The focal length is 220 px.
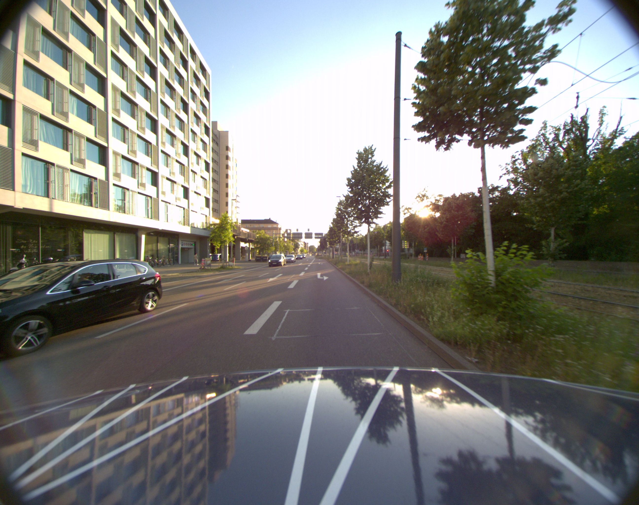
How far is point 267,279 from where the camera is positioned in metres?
14.9

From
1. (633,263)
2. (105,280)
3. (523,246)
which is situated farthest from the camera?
(523,246)

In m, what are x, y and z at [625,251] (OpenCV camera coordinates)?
(25.74, -0.26, 18.96)

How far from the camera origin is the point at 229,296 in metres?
9.20

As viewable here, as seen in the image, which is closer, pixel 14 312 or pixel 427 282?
pixel 14 312

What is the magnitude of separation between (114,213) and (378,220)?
71.4 feet

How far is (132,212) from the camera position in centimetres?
2133

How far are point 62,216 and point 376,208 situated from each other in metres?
21.8

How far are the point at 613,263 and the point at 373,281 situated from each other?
23907 mm

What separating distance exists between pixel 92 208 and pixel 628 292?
3074 cm

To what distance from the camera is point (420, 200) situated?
6492 centimetres

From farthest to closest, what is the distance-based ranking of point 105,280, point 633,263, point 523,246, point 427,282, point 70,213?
point 523,246, point 633,263, point 70,213, point 427,282, point 105,280

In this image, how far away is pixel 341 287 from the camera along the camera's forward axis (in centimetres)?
1058

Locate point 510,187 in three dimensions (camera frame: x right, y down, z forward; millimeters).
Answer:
(25886, -9162, 30540)

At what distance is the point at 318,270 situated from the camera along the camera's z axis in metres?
20.7

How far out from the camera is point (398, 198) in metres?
8.60

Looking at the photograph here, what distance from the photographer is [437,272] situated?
16.0m

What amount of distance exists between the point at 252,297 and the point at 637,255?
29.5m

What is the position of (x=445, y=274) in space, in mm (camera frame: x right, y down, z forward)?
(7930, 1246, 14249)

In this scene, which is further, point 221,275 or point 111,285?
point 221,275

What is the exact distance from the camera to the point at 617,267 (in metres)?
18.6

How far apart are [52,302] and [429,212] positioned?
185 ft

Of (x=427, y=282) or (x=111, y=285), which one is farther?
(x=427, y=282)
